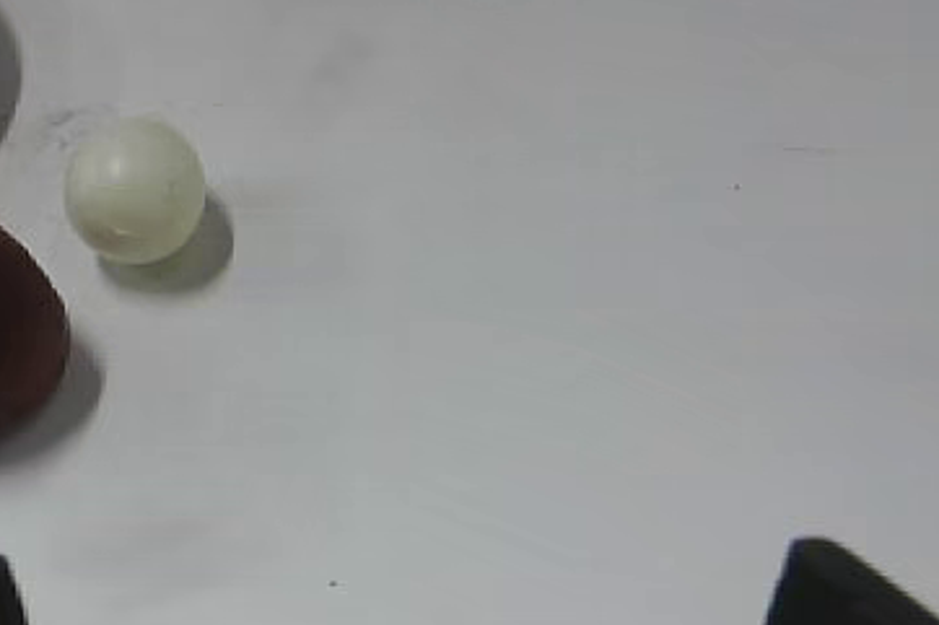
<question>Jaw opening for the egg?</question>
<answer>roughly 0.046 m</answer>
